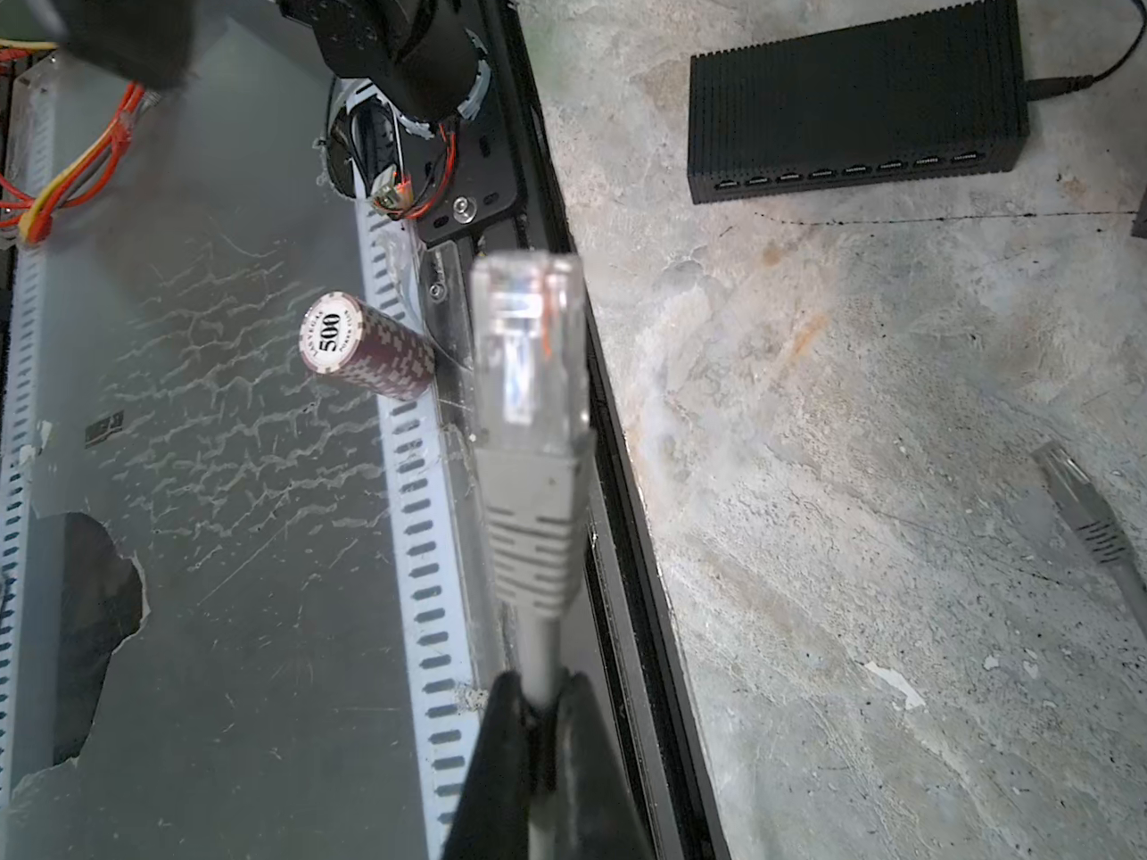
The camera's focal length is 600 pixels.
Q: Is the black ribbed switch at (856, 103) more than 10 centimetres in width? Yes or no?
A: No.
